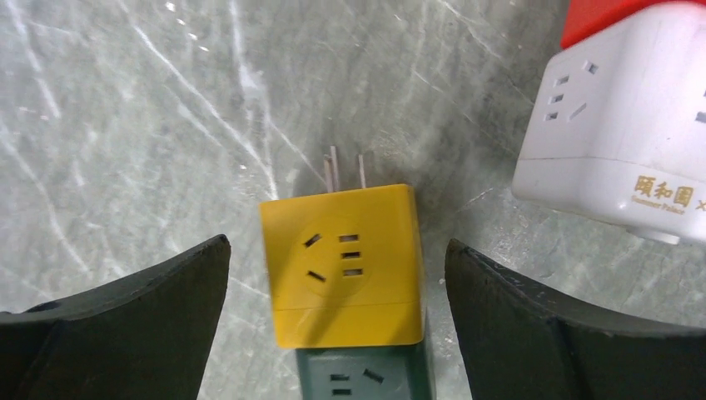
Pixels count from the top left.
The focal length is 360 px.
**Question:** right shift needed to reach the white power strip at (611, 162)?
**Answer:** yes

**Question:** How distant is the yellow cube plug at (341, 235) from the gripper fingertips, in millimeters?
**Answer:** 16 millimeters

